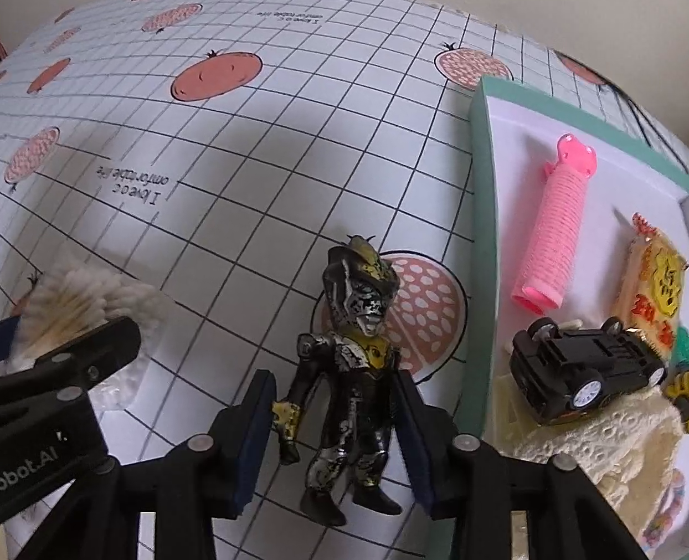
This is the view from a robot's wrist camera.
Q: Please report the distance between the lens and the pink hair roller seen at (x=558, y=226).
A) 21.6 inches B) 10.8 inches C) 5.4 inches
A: C)
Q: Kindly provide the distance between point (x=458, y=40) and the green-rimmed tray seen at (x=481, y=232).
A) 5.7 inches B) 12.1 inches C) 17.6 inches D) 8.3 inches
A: D)
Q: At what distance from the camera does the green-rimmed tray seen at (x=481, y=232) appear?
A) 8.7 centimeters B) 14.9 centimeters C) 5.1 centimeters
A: B)
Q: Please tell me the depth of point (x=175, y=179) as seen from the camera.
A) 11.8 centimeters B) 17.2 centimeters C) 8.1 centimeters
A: B)
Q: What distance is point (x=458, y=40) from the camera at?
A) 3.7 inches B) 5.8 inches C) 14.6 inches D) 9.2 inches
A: D)
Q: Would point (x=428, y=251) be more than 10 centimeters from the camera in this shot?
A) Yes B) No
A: A)
